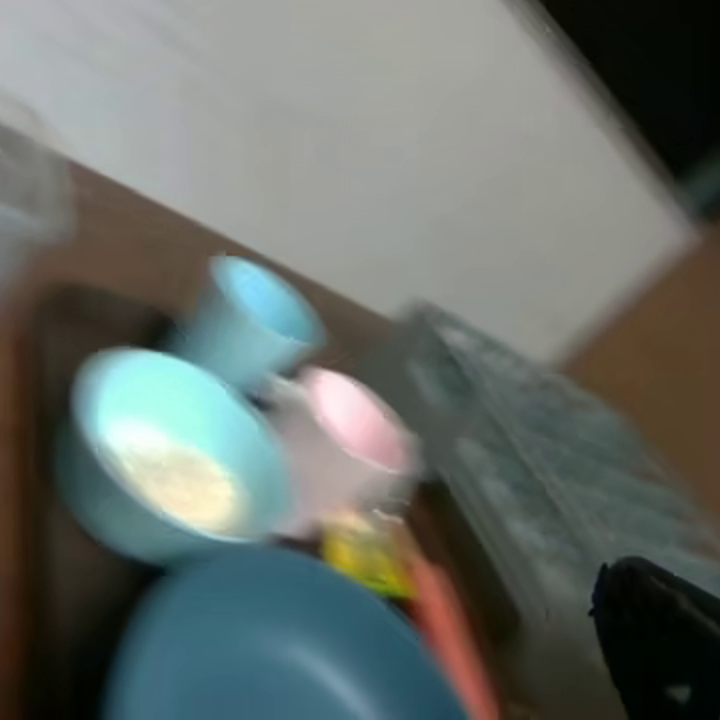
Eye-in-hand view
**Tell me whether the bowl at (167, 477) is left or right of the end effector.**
Left.

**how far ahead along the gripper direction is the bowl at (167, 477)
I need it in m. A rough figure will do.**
0.22 m.

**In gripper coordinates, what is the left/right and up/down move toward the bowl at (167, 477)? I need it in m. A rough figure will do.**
Left: 0.07 m / down: 0.14 m.

